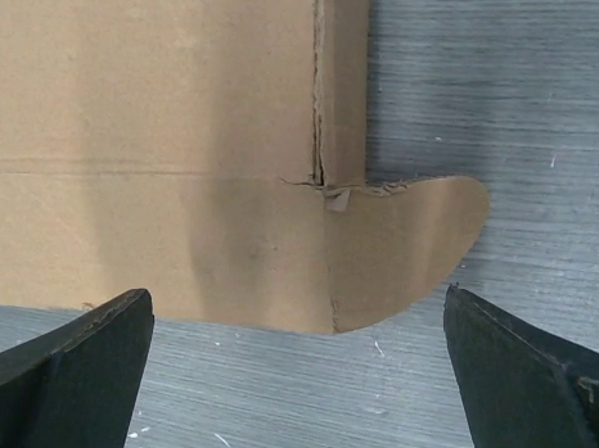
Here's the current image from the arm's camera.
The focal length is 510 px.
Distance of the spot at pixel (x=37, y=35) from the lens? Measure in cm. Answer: Approx. 17.4 cm.
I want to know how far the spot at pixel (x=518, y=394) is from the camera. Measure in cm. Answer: Approx. 9.7 cm.
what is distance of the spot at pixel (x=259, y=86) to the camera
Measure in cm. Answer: Approx. 15.5 cm.
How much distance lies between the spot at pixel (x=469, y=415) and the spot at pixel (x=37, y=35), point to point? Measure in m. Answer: Approx. 0.182 m.
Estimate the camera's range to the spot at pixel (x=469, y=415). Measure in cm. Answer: Approx. 12.7 cm.
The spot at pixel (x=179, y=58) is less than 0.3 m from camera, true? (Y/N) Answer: Y.
